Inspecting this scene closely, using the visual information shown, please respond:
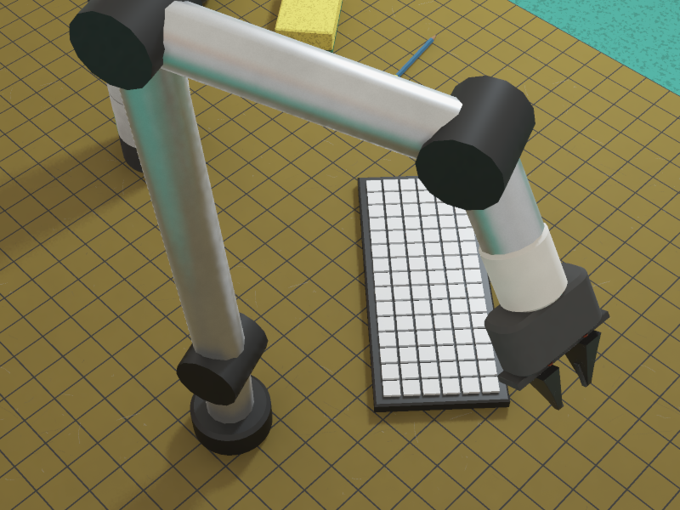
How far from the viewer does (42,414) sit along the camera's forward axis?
1010 millimetres

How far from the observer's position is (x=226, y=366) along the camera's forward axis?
34.76 inches

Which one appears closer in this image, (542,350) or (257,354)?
(542,350)

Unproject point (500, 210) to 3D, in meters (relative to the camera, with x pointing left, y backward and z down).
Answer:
(-0.100, -0.654, -0.028)

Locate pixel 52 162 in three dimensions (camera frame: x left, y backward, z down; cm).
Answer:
(33.5, -122.4, -10.8)

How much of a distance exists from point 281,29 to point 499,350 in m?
0.73

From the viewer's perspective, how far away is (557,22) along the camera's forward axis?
99.12 inches

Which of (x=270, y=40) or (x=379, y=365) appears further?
(x=379, y=365)

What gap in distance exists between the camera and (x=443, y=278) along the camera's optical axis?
109.2 centimetres

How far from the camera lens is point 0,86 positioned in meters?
1.31

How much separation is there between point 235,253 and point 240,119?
8.29 inches

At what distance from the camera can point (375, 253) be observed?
111.3 cm

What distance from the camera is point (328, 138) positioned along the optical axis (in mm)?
1247

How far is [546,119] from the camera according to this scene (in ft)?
4.16

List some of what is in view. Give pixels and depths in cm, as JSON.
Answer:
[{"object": "keyboard", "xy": [425, 302], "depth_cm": 107.2}]

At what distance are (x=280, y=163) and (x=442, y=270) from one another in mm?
248

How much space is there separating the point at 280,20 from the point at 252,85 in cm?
72.4

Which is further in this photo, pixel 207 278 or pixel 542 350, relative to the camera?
pixel 207 278
